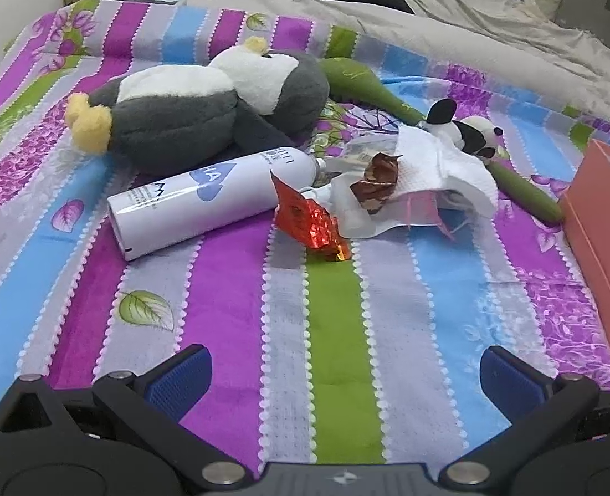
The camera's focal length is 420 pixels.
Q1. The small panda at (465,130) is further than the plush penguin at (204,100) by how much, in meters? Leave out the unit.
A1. 0.062

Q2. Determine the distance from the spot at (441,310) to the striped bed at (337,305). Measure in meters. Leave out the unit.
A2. 0.091

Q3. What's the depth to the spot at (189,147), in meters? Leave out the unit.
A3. 0.393

